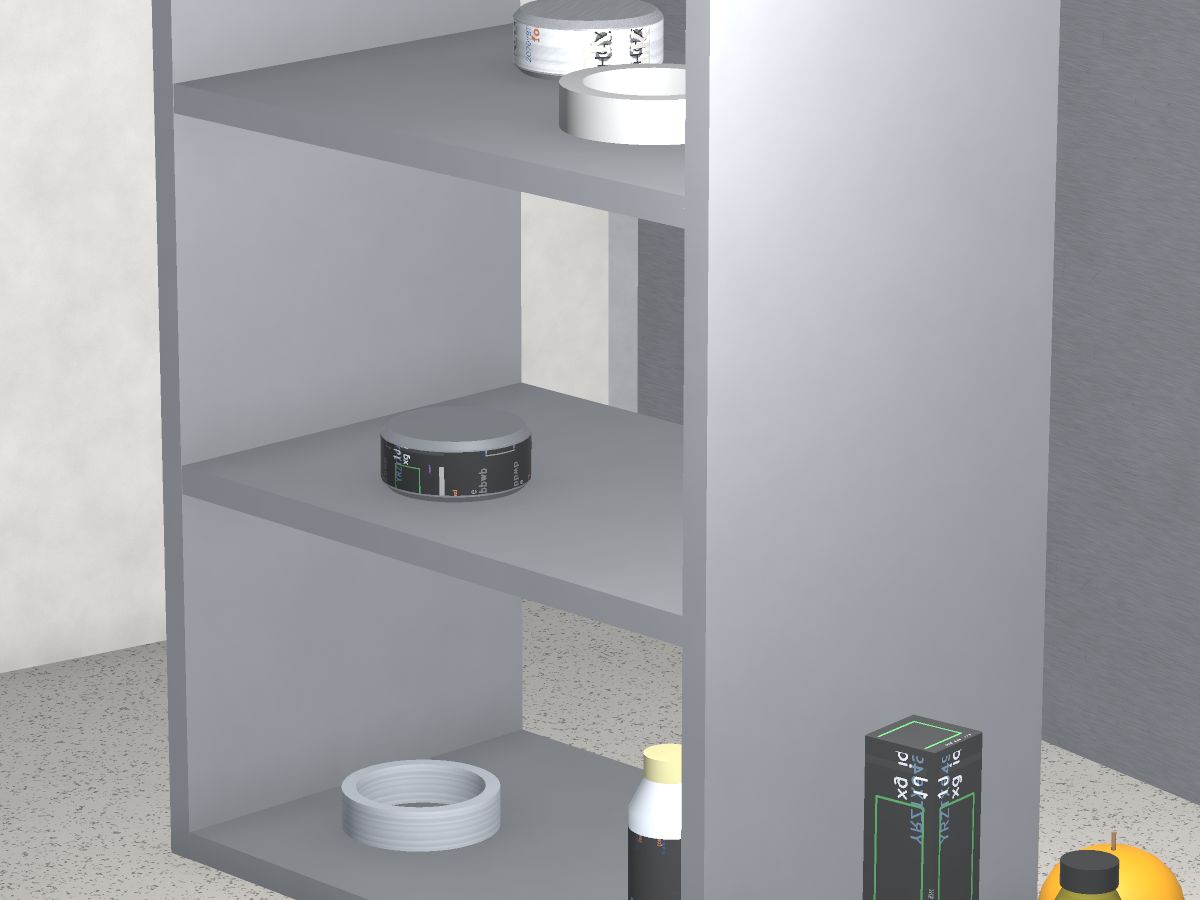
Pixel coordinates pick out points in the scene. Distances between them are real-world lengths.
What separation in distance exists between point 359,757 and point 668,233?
1.992 feet

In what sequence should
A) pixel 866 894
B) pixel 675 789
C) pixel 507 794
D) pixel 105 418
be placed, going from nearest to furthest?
1. pixel 866 894
2. pixel 675 789
3. pixel 507 794
4. pixel 105 418

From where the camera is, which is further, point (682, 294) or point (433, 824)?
point (682, 294)

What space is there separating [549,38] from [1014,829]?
0.51 m

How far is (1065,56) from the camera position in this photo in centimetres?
310.9

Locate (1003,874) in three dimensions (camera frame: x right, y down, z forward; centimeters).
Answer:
(22.5, 23.6, 280.4)

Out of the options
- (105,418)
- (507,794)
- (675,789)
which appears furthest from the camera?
(105,418)

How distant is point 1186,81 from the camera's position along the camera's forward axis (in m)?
3.02

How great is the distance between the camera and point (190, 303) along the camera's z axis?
285.8 centimetres

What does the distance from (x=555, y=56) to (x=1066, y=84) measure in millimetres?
430

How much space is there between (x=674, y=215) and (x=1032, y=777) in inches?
17.49

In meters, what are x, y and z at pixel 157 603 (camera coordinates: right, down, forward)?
(-0.293, 0.102, 3.336)

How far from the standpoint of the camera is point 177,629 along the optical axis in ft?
9.54

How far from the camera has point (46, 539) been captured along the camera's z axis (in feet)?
10.75

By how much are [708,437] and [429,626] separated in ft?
1.70

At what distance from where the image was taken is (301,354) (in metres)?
2.93

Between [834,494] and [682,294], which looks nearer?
[834,494]

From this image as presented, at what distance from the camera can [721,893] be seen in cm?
263.9

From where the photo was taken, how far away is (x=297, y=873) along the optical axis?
2.87 metres

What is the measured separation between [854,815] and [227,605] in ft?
1.41

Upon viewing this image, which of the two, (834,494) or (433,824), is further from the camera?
(433,824)

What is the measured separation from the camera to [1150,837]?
9.773 feet

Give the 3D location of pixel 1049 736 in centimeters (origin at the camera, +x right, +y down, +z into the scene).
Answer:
(28.8, 18.3, 322.6)
